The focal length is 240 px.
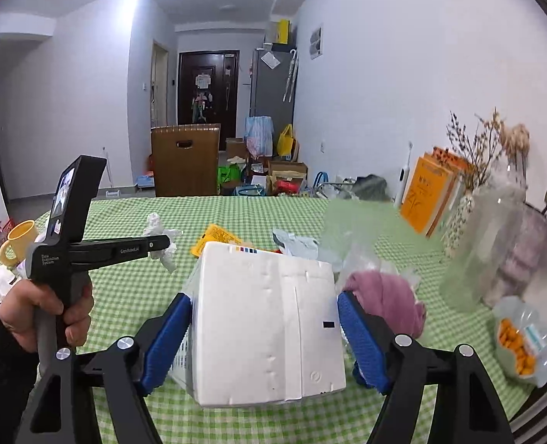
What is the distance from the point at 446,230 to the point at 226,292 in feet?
2.19

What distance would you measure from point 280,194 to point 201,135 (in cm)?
84.0

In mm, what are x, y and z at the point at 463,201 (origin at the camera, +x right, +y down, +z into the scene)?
(488, -58, 462)

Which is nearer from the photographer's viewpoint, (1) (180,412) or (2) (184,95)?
(1) (180,412)

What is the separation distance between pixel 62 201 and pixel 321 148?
6.293ft

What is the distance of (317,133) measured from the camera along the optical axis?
1.95m

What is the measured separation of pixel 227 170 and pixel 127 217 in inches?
80.28

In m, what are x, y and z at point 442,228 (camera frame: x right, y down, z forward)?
(0.492, 0.012, 0.563)

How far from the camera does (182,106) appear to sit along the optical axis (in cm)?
391.4

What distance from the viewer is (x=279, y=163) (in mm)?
2357

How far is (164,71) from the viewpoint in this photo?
3005mm

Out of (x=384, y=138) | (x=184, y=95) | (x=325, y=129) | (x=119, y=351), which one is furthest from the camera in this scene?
(x=184, y=95)

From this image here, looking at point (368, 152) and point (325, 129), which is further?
point (325, 129)

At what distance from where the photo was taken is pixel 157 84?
9.753ft

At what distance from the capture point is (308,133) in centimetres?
220.5

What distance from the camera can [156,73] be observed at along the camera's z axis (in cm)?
283.0

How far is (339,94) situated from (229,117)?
320.4cm

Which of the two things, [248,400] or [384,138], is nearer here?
[248,400]

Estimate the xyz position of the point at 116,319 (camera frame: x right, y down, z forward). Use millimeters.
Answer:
(-241, 147, 283)

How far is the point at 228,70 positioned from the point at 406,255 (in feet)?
14.93

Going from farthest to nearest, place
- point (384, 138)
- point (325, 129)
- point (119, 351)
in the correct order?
point (325, 129), point (384, 138), point (119, 351)

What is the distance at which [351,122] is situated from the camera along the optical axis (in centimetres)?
132.7

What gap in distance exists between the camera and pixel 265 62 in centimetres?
243.7
